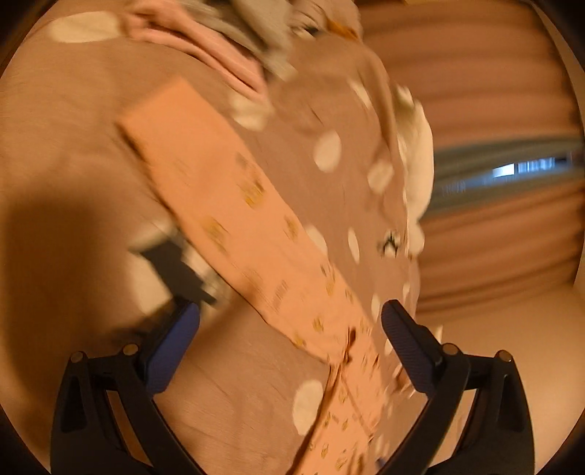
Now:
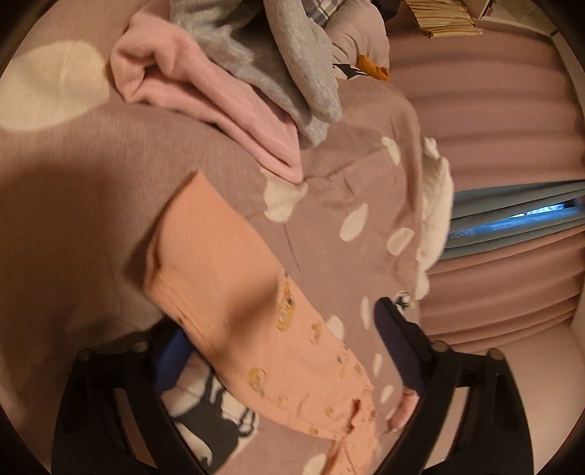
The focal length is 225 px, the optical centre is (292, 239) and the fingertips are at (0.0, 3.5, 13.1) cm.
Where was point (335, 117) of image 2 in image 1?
[287, 48]
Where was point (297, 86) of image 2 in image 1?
[251, 28]
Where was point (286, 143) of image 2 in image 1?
[249, 68]
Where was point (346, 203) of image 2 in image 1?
[315, 128]
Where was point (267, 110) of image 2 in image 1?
[233, 49]
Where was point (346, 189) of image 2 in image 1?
[313, 116]
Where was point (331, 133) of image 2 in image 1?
[299, 78]
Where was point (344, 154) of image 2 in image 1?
[311, 92]
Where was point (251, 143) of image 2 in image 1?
[221, 68]
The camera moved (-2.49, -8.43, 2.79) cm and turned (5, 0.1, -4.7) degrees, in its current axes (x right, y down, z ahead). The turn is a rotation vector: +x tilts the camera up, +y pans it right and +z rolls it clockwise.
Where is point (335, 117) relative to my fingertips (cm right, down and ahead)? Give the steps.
Same point in image 1: (287, 48)
Lens distortion: too large to triangulate
Estimated depth ≈ 15.4 cm
Right of the camera ≈ 3.3 cm
Down from the camera ≈ -9.4 cm
Offset = (right, down, depth) - fingertips = (3.3, -9.4, 15.4) - (0.0, 3.5, 13.1) = (3.3, -12.9, 2.3) cm
Is that point where the fingertips would close? no
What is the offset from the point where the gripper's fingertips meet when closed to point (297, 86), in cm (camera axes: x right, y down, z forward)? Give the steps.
Same point in image 1: (251, 28)
Lens distortion: too large to triangulate
Estimated depth ≈ 13.6 cm
Right of the camera ≈ 0.3 cm
Down from the camera ≈ -11.1 cm
Offset = (right, down, depth) - fingertips = (0.3, -11.1, 13.6) - (0.0, 3.5, 13.1) = (0.3, -14.6, 0.5) cm
Is that point where the fingertips would close? no
